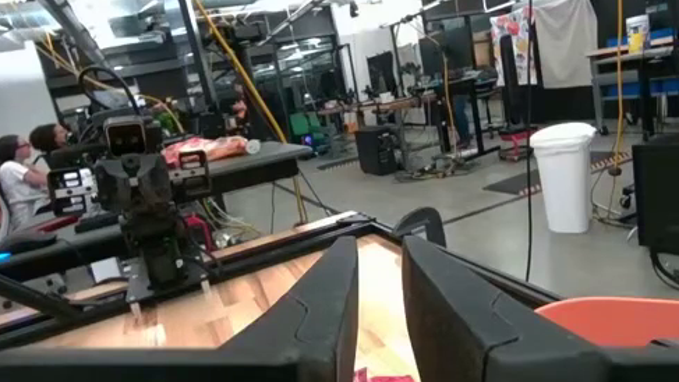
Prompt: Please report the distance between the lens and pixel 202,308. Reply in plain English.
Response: From the look of it, pixel 202,308 is 0.66m from the camera.

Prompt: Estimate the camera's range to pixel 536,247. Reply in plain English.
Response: Pixel 536,247 appears at a camera distance of 2.48m.

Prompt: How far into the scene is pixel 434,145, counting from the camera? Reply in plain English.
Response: In camera coordinates, pixel 434,145 has a depth of 4.48m.

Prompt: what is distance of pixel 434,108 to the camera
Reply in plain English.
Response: The estimated depth of pixel 434,108 from the camera is 4.21m.

